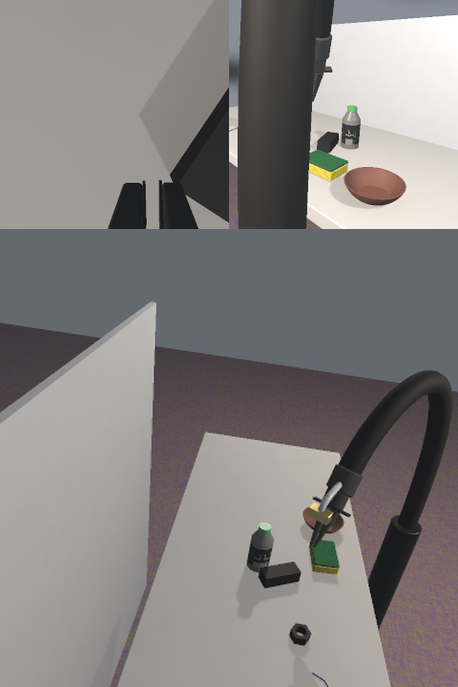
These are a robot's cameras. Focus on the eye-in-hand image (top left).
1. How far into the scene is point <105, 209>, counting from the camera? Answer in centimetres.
24.3
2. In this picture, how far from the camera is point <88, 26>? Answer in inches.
9.3
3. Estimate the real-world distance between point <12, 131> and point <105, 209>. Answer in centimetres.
6.8
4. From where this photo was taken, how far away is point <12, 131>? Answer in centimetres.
24.2
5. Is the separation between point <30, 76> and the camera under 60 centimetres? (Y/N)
Y.
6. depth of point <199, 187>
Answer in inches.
8.2
